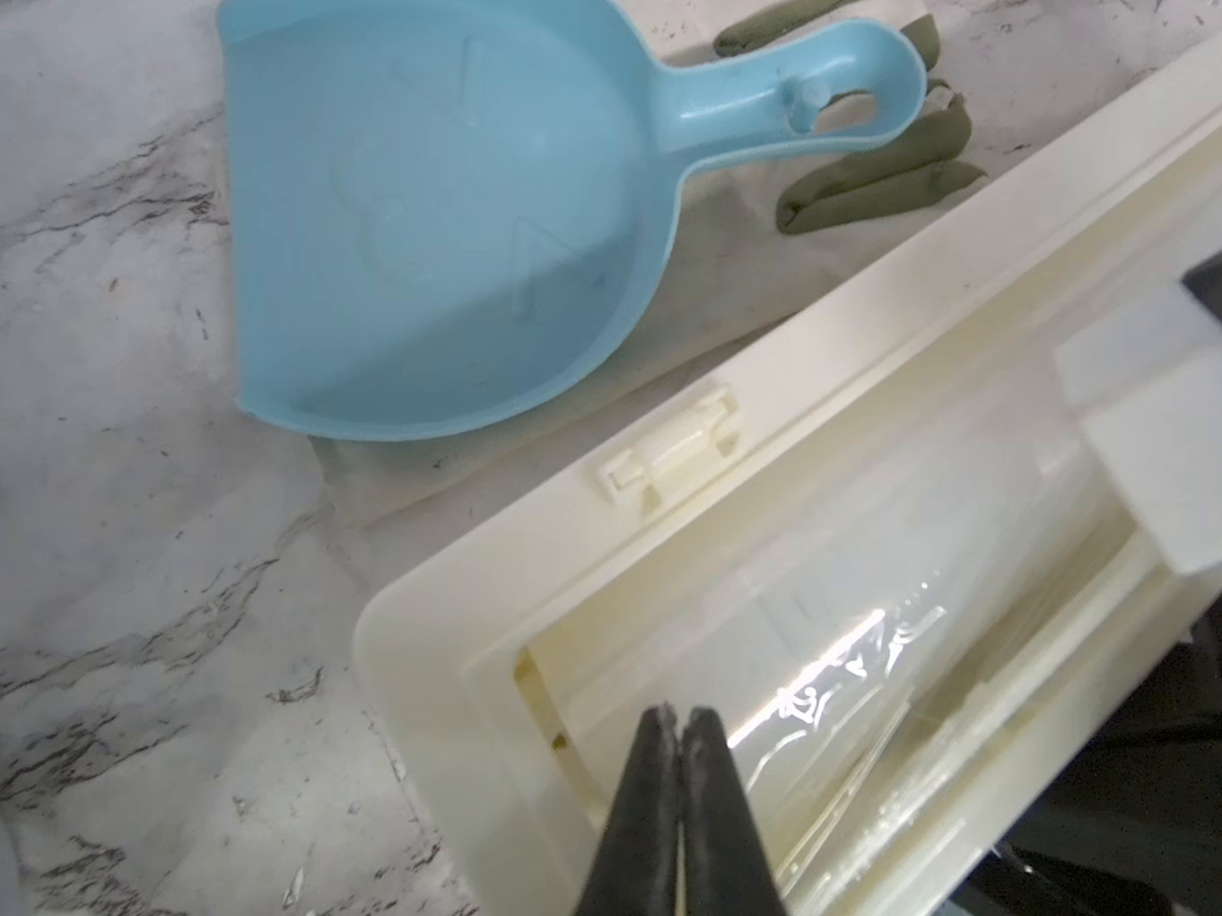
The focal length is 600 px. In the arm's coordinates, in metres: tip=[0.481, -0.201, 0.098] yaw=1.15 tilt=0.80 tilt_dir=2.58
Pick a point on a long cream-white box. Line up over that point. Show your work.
Long cream-white box: at (639, 548)
Going straight down, the gripper lands at: (669, 732)
Gap right in the picture ≈ -0.006 m
Gap up in the picture ≈ 0.026 m
Picture right, in the arm's axes = (cos(yaw), sin(yaw)) = (cos(1.15), sin(1.15)) = (0.408, 0.913)
Picture up, in the arm's axes = (-sin(yaw), cos(yaw)) = (-0.913, 0.408)
Move = gap right × picture right + gap up × picture up = -0.006 × (0.408, 0.913) + 0.026 × (-0.913, 0.408) = (-0.026, 0.005) m
Goal = tip + move = (0.481, -0.201) + (-0.026, 0.005) = (0.455, -0.196) m
Distance to move = √((-0.026)² + 0.005²) = 0.026 m
Lined up already (within 0.02 m)? 0.026 ≥ 0.02, so no
